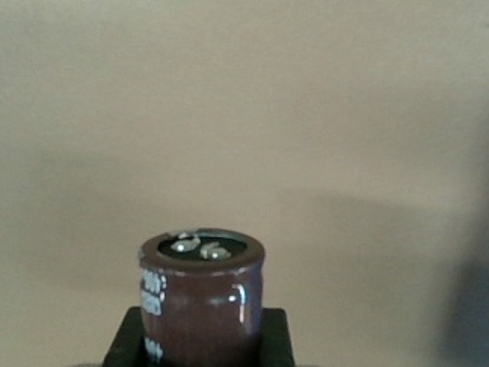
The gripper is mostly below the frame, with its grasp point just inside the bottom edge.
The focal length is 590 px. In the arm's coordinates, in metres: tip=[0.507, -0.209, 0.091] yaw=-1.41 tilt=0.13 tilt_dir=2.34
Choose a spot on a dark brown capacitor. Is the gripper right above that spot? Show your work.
Dark brown capacitor: at (201, 278)
Spot straight below the gripper: (205, 362)
Offset right in the picture ≈ 0.006 m
Offset up in the picture ≈ 0.039 m
Picture right, in the arm's axes = (cos(yaw), sin(yaw)) = (cos(-1.41), sin(-1.41)) = (0.160, -0.987)
Picture up, in the arm's axes = (-sin(yaw), cos(yaw)) = (0.987, 0.160)
Move = offset right · picture right + offset up · picture up = 0.006 · (0.160, -0.987) + 0.039 · (0.987, 0.160) = (0.039, 0.000) m
New position = tip + move = (0.507, -0.209) + (0.039, 0.000) = (0.546, -0.209) m
Length of the move = √(0.039² + 0.000²) = 0.039 m
Lined up (within 0.02 m)? 0.039 ≥ 0.02, so no
